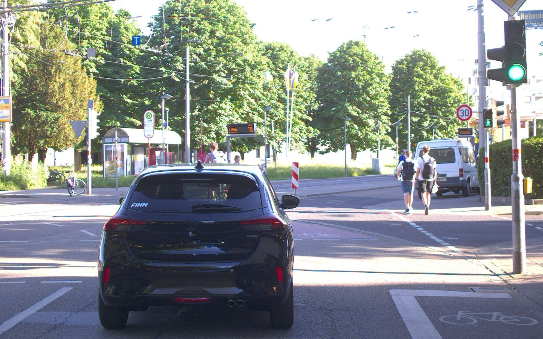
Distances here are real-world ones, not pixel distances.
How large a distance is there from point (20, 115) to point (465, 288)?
3776cm

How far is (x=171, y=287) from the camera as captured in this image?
25.4ft

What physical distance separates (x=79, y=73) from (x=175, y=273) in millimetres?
49363

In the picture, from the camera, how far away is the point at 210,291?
25.5ft

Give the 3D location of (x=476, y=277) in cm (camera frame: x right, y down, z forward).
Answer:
(268, 144, 1255)

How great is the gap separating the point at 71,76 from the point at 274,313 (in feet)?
157

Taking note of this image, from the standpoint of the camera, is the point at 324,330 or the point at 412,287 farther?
the point at 412,287

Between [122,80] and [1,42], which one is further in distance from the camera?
[122,80]

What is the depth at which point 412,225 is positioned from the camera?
70.4 ft

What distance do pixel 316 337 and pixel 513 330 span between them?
1840 mm

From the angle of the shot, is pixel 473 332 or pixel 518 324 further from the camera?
pixel 518 324

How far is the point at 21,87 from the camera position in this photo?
177 feet

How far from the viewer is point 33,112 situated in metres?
54.5

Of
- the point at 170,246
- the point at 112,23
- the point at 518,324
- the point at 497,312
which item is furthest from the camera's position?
the point at 112,23

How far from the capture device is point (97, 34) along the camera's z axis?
64754 millimetres

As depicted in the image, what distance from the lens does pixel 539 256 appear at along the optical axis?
14.9 m

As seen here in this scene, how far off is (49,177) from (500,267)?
38228 mm

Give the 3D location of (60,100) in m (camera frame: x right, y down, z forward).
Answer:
(-11.82, -3.67, 54.66)

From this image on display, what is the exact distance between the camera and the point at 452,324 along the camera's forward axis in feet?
29.2

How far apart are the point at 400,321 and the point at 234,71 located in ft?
190

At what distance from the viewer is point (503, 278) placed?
1240 centimetres

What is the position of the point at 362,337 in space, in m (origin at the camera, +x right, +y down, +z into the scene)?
(0.79, 1.44, 8.20)

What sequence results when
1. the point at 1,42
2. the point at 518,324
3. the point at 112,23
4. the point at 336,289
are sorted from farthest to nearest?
the point at 112,23, the point at 1,42, the point at 336,289, the point at 518,324
